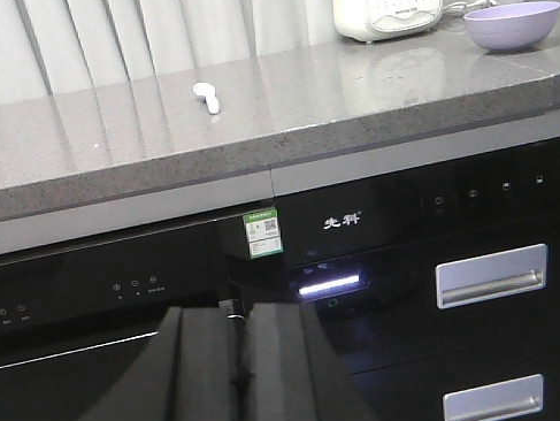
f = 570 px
From the lens, the spot at pixel (550, 335) is about 92 centimetres away.
The camera sees the spot at pixel (5, 228) at a depth of 70 centimetres.
The spot at pixel (423, 184) appears at a camera distance of 79 centimetres.
The z-distance from the camera to the spot at pixel (45, 62) is 124 centimetres.
The camera's distance to the spot at pixel (24, 17) comes out to 122 centimetres.
Of the spot at pixel (193, 372) and the spot at pixel (390, 112), the one with the larger depth is the spot at pixel (390, 112).
